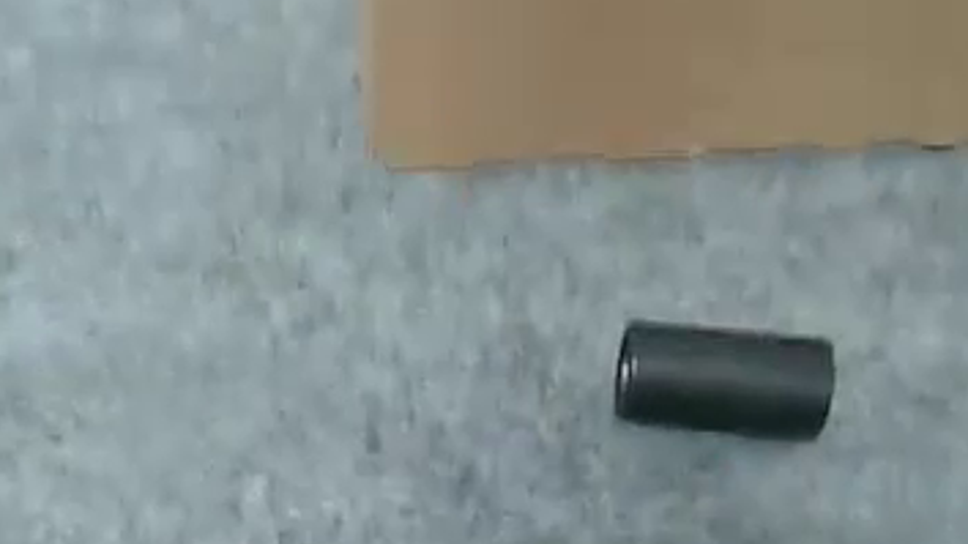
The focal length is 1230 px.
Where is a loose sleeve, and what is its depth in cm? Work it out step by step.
Location: (723, 378)
Opposite edges: (615, 369), (832, 393)
Size in pixels = sqrt((832 - 615)^2 + (393 - 369)^2) = 218 px
Physical size: about 3.6 cm
Depth = focal length * physical size / size in pixels = 1230 * 3.6 / 218 = 20.3 cm
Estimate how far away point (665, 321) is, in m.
0.24
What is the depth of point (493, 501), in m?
0.22
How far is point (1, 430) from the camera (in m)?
0.23
